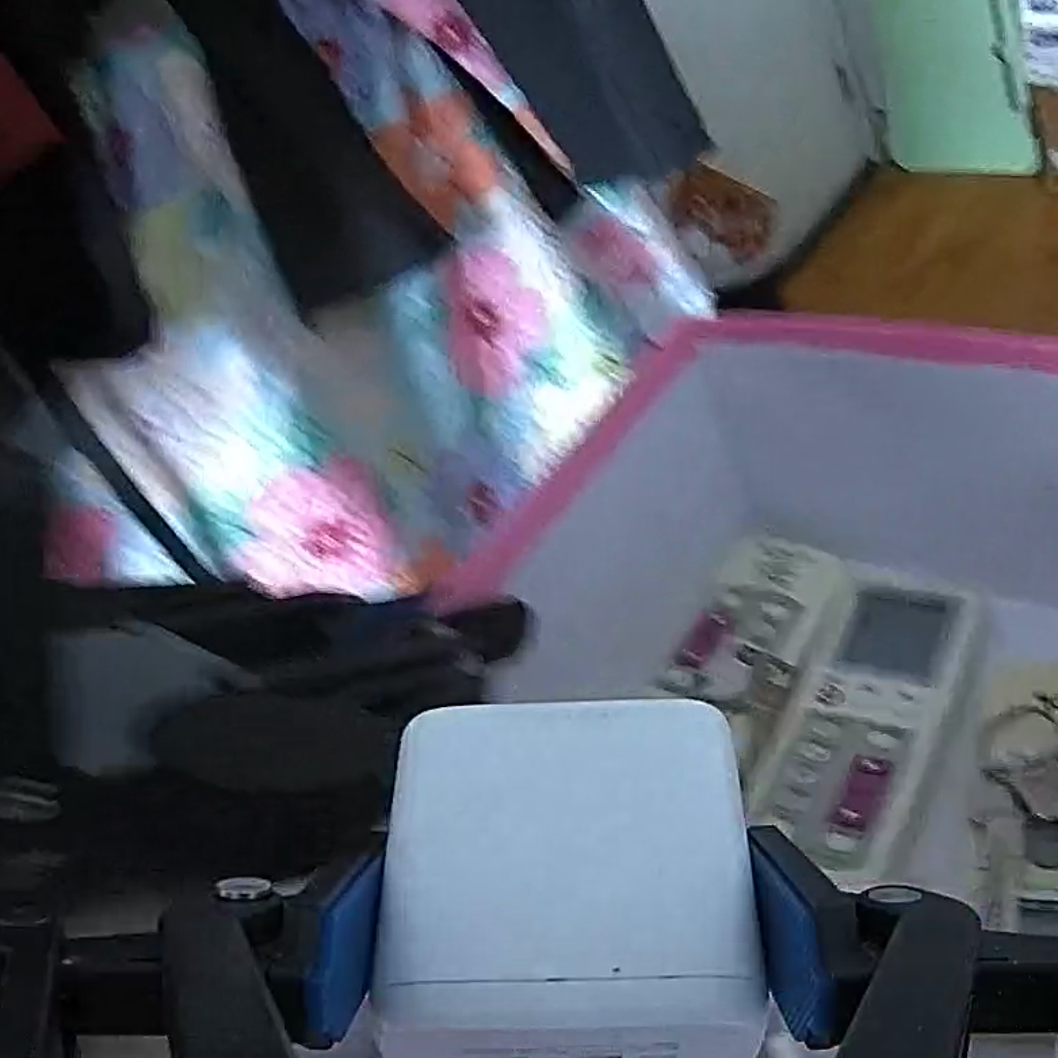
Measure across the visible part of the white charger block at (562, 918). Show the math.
Physical span ≈ 4.5 cm
Opposite edges: (380, 923), (756, 913)
Span in pixels = √((756 - 380)² + (923 - 913)²) = 376 px
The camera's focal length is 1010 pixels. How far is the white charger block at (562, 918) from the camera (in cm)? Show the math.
Distance = focal length · physical span / span in pixels = 1010 · 4.5 / 376 = 12.1 cm
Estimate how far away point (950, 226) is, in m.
1.918
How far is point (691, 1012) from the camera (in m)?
0.108
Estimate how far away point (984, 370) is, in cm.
27.6
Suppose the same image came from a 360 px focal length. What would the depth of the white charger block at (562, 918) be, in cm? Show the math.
Distance = focal length · physical span / span in pixels = 360 · 4.5 / 376 = 4.3 cm
